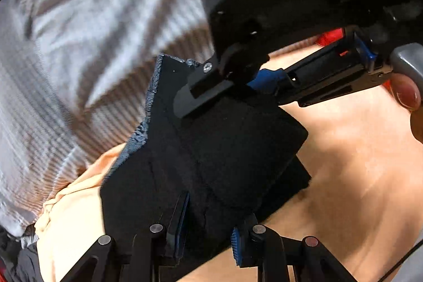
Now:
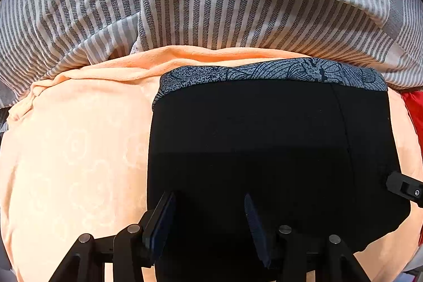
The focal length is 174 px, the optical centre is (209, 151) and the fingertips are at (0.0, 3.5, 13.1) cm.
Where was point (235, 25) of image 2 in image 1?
[126, 121]
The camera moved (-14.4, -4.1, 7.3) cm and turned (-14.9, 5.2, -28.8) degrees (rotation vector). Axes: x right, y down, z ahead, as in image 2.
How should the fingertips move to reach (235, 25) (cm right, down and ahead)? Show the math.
Same point in image 1: (126, 121)
Lens distortion: too large to triangulate
Depth ≈ 16.8 cm
Right of the camera ≈ 3.2 cm
Down from the camera ≈ -15.4 cm
From the fingertips = (right, down, depth) - fingertips = (3.2, -15.4, 16.8) - (0.0, 3.5, 13.1) = (3.2, -18.9, 3.7) cm
Between the fingers? no
